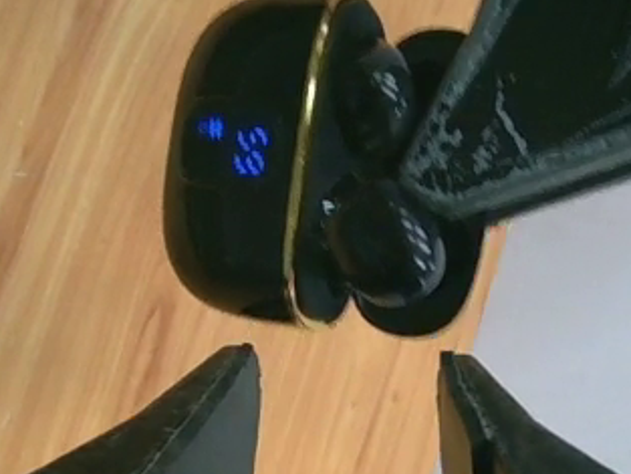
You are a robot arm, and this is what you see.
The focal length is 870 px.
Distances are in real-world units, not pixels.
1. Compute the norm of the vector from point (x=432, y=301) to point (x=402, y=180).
Close to 2.1 cm.
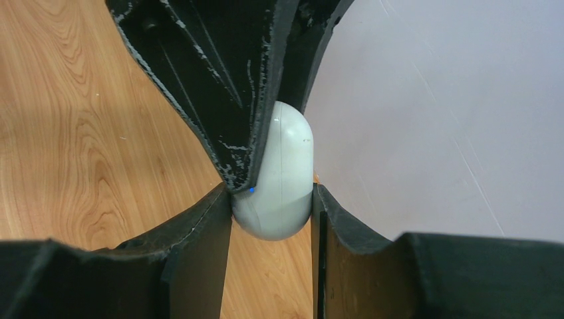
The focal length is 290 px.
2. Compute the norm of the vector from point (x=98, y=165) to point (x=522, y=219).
Close to 48.5 cm.
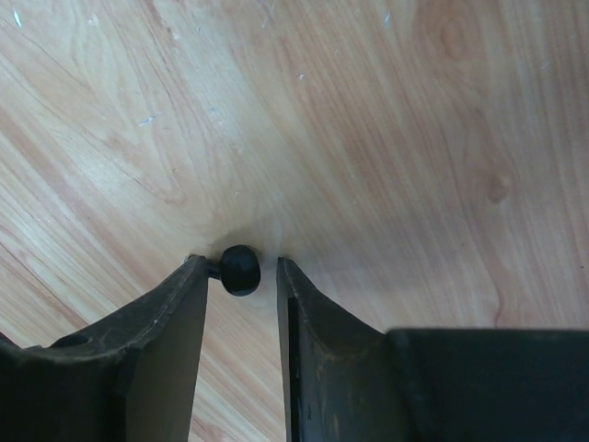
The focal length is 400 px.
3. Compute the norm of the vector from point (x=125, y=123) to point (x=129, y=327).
Close to 7.3 cm.
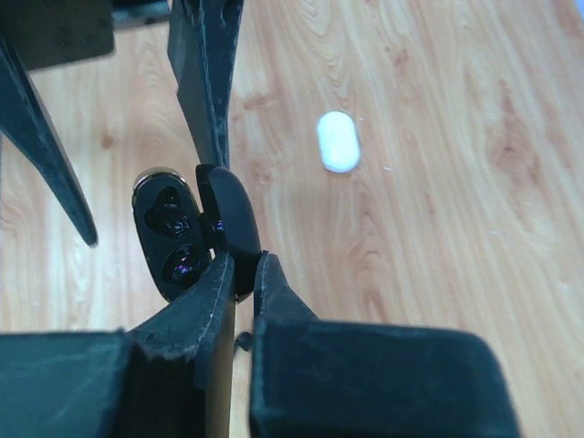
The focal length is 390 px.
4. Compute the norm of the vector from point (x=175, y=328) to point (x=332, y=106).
Close to 40.5 cm.
